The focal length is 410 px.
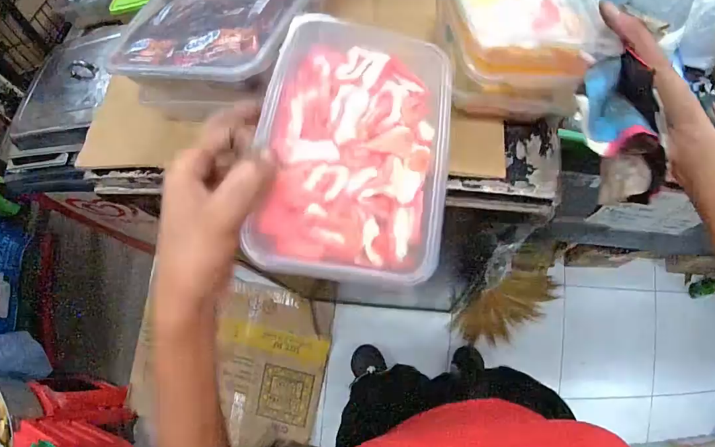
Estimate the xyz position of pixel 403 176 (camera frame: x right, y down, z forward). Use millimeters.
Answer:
(28, -29, 248)

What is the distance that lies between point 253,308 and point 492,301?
832 millimetres

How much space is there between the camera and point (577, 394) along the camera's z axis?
3.763ft

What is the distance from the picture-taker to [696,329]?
1.123 metres

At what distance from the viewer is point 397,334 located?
1.291m

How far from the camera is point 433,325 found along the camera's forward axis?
4.207 feet

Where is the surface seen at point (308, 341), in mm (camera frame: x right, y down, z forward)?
(-170, 399, 1346)

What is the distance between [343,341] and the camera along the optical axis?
1.335 metres

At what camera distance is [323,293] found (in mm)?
1335

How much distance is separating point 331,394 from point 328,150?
1.204 m

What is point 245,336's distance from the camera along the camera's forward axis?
1.395 metres

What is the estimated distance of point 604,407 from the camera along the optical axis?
1.096 m

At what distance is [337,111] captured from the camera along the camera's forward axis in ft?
0.828

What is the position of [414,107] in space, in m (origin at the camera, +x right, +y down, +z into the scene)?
(0.036, -0.077, 0.258)
